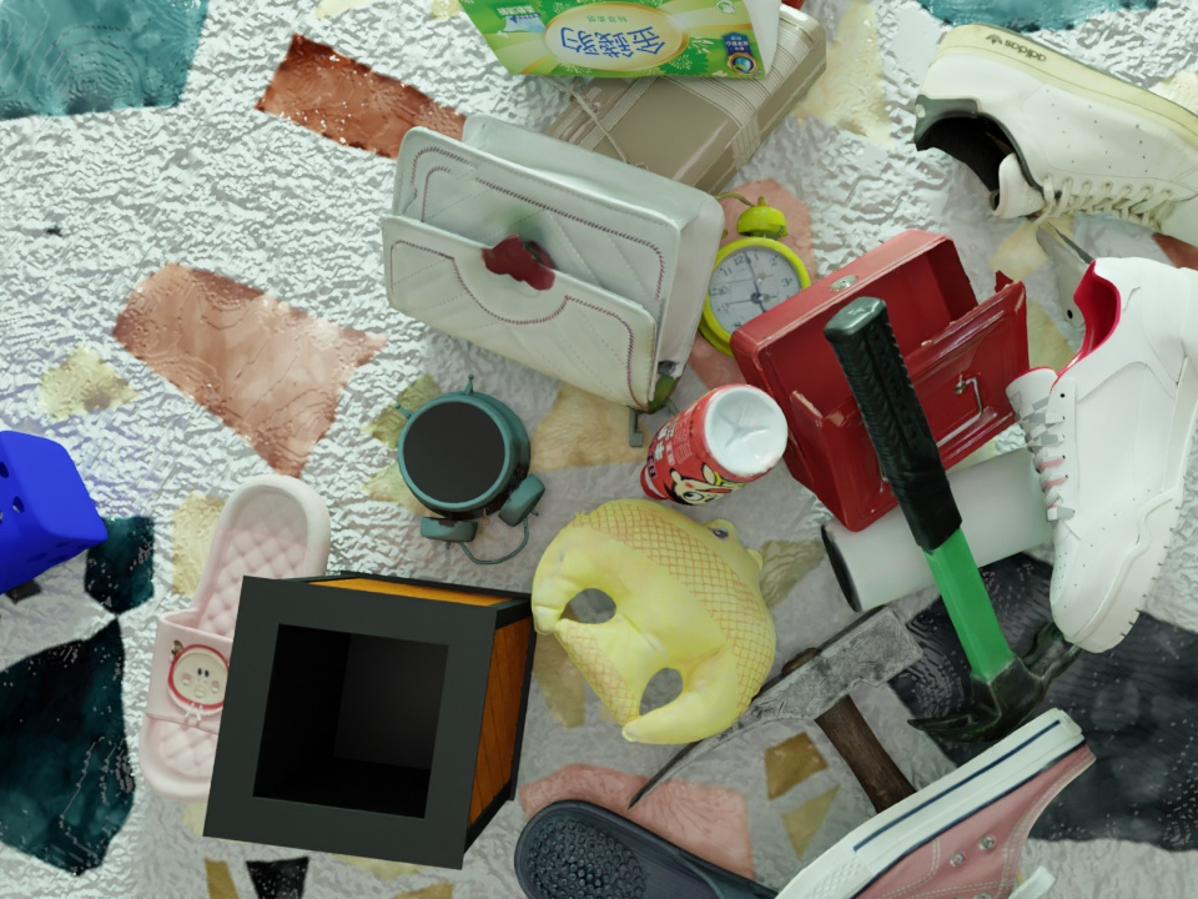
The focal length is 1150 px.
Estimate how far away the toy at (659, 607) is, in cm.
74.7
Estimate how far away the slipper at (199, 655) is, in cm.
75.5
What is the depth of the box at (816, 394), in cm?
73.6
